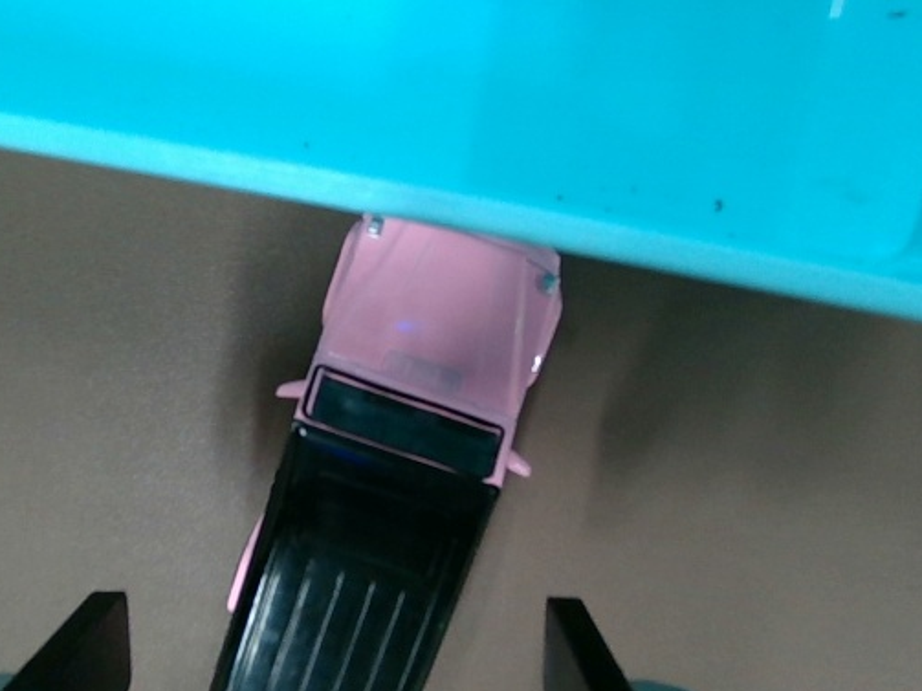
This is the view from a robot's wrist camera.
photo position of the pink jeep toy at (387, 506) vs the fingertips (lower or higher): higher
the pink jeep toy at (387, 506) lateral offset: 0.4 inches right
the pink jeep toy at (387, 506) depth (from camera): 6.2 inches
